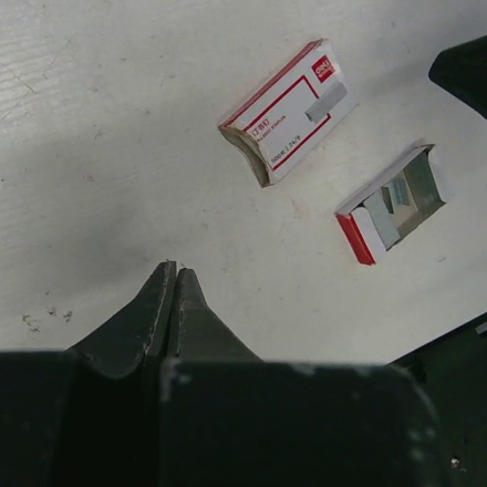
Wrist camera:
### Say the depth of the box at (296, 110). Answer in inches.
Approximately 8.4 inches.

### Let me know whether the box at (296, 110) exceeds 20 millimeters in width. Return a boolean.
true

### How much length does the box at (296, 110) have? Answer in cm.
Roughly 6.4 centimeters.

